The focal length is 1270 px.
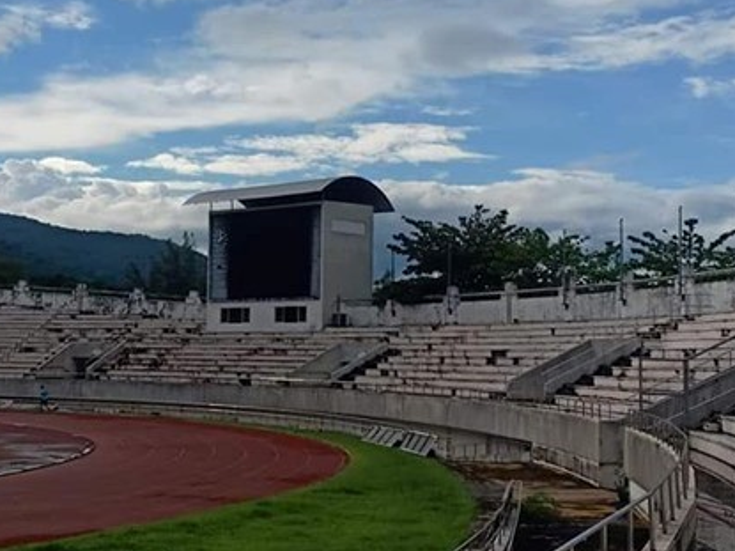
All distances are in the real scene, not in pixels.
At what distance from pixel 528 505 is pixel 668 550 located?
9.81 metres

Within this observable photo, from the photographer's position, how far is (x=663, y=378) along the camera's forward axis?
31.4 meters

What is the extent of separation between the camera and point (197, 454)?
1233 inches

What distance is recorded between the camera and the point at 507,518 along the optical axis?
57.2ft

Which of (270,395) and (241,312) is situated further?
(241,312)

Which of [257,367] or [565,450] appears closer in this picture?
[565,450]

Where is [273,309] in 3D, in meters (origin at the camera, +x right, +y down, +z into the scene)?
(-3.96, 1.41, 53.34)

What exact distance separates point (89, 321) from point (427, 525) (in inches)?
1885

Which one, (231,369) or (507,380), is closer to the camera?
(507,380)

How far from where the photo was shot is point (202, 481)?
2537cm

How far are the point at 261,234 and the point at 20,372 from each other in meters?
13.7

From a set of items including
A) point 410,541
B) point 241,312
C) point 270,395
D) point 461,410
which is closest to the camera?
point 410,541

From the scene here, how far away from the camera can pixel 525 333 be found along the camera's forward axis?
141 ft

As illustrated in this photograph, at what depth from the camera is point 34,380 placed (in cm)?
5368

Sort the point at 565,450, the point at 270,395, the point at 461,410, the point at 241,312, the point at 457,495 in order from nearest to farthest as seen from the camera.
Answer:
the point at 457,495, the point at 565,450, the point at 461,410, the point at 270,395, the point at 241,312

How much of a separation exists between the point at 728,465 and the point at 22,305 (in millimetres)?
56306

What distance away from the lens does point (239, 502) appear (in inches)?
850

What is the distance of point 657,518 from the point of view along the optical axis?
480 inches

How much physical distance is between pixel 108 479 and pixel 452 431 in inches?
499

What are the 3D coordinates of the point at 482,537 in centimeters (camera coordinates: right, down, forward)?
(143, 327, 1606)

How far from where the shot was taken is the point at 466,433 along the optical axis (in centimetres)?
3459

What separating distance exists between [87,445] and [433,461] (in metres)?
10.4

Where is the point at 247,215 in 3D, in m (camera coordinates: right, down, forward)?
(-5.03, -2.51, 52.71)
